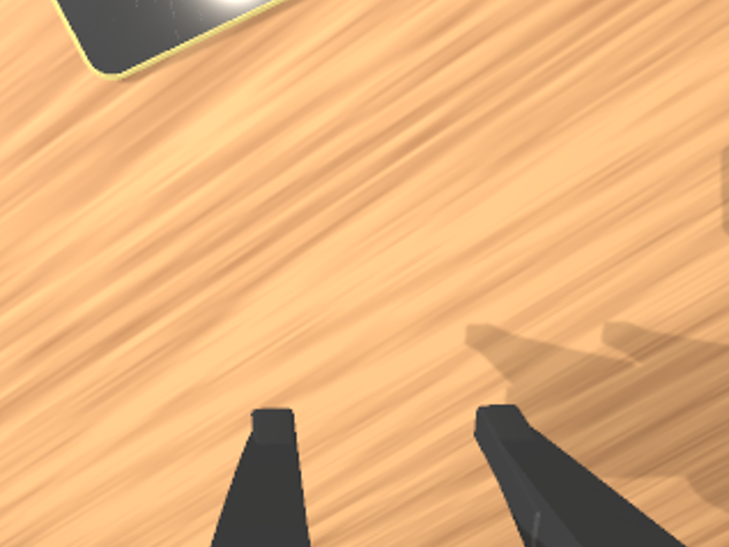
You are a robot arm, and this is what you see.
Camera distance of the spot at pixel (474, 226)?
approximately 26.2 centimeters
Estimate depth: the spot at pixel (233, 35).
approximately 21.3 centimeters
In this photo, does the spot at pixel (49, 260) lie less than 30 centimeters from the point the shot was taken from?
yep
